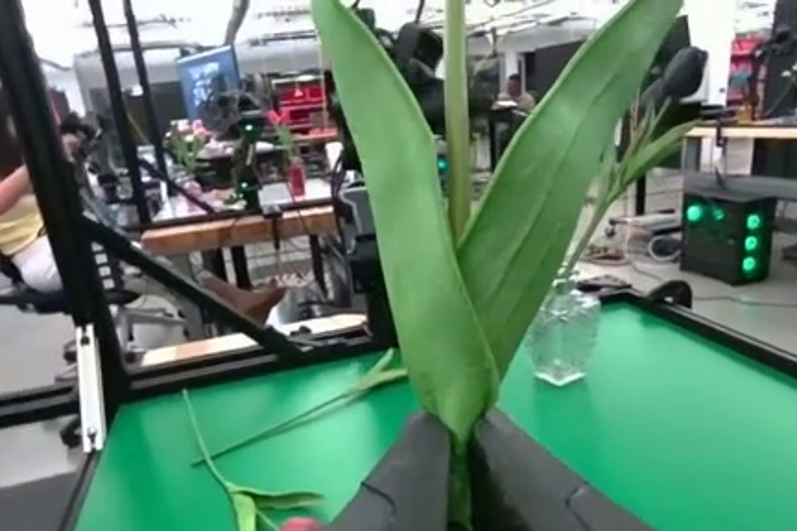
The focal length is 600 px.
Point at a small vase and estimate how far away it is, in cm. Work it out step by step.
Position in the image: (563, 330)
Opposite edges: (547, 380), (577, 291)
Apparent span = sqrt((577 - 547)**2 + (380 - 291)**2) = 94 px
Real span ~ 10.9 cm
Distance = focal length * real span / apparent span = 600 * 10.9 / 94 = 69.6 cm
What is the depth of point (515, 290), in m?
0.110
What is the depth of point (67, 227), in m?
0.690
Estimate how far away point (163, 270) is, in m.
0.732
